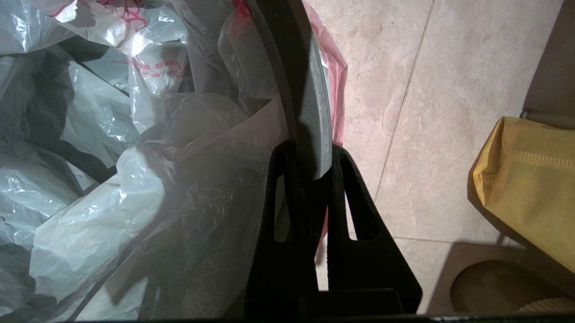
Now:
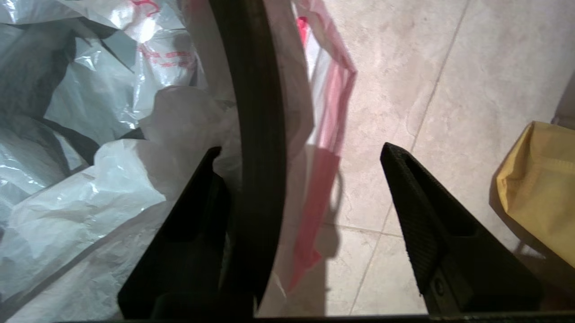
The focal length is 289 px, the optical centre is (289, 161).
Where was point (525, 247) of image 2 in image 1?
[506, 239]
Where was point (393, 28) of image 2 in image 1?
[362, 33]
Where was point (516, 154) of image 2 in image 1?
[490, 149]
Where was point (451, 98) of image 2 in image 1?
[423, 98]
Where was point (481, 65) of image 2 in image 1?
[450, 65]
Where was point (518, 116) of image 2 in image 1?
[488, 112]
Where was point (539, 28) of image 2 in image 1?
[501, 28]
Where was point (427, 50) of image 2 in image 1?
[396, 53]
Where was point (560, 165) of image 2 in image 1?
[530, 158]
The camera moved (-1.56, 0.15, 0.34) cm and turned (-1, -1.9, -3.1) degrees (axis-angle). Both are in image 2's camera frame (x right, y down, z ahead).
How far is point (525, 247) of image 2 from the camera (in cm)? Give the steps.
In image 1: (506, 239)
Lens distortion: small
With the camera's turn undone = (506, 239) rotated by (1, 1.9, 3.1) degrees = (516, 248)
Disparity in x = 516 - 525 = -9 px, too small to triangulate
Depth ≈ 51.1 cm
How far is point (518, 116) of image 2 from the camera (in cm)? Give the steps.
In image 1: (488, 112)
Lens distortion: small
With the camera's turn undone = (488, 112) rotated by (1, 1.9, 3.1) degrees = (506, 117)
Disparity in x = 506 - 518 = -12 px
Pixels from centre = 506 - 289 = 217 px
Depth = (focal length × move right - pixels from centre × move ahead) / disparity = (289 × (-1.56) - 217 × 0.34) / (-12) = (-450.84 - 73.78) / (-12) = -524.62 / (-12) = 43.7 cm
